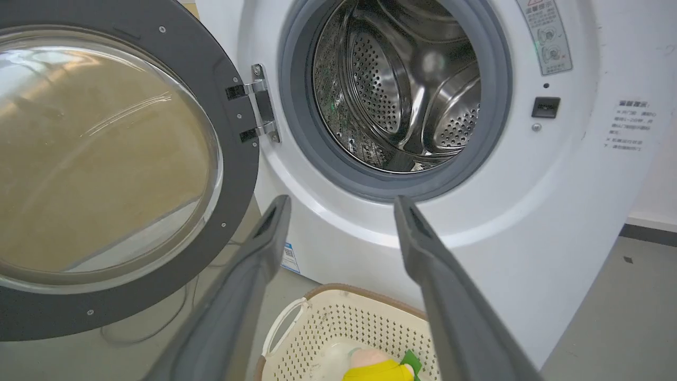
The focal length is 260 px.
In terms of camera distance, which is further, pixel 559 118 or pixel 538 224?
pixel 538 224

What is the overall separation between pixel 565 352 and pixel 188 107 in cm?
79.9

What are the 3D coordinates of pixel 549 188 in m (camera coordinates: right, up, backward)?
(0.243, 0.001, -0.288)

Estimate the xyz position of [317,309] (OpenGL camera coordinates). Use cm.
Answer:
(-3.7, -23.7, -50.9)

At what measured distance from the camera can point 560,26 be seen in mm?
228

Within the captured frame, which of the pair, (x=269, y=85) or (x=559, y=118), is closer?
(x=559, y=118)

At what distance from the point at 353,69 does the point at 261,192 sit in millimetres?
445

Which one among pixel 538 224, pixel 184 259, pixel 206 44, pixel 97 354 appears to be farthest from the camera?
pixel 97 354

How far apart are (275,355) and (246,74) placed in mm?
483

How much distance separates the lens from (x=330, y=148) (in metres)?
0.52

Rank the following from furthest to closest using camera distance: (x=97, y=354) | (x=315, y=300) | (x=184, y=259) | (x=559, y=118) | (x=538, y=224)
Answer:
(x=97, y=354) > (x=315, y=300) > (x=184, y=259) > (x=538, y=224) > (x=559, y=118)

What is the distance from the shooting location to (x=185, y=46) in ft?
1.14

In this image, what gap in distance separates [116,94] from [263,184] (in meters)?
0.31

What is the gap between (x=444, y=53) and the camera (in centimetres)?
60.4

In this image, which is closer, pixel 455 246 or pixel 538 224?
pixel 538 224

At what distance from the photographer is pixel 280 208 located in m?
0.10

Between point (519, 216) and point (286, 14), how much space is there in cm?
41.9

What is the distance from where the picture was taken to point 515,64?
261 millimetres

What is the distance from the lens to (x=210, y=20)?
0.43 meters

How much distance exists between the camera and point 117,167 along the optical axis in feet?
1.10

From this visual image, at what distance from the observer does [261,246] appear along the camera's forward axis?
0.08 m

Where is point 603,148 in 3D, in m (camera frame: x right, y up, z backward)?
(0.260, 0.039, -0.240)

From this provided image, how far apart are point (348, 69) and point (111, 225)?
0.67 metres
